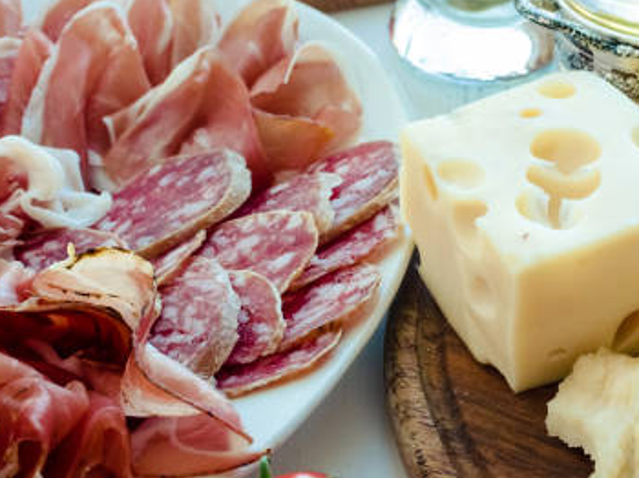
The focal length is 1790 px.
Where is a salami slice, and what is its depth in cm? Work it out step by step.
Location: (178, 199)
Edge pixels: (103, 230), (247, 168)
Size in pixels = sqrt((247 - 103)^2 + (230 - 168)^2) = 157 px
Physical size ≈ 5.0 cm
Distance from the camera = focal length * physical size / size in pixels = 1790 * 5.0 / 157 = 57.0 cm
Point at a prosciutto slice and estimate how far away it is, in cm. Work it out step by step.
Location: (86, 84)
Edge pixels: (59, 146), (115, 6)
Size in pixels = sqrt((115 - 59)^2 + (146 - 6)^2) = 151 px
Physical size ≈ 5.1 cm
Distance from the camera = focal length * physical size / size in pixels = 1790 * 5.1 / 151 = 60.5 cm
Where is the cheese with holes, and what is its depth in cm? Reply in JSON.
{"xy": [554, 223], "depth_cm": 53.7}
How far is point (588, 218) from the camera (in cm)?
51.6
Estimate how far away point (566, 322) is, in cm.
52.1
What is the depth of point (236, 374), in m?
0.524
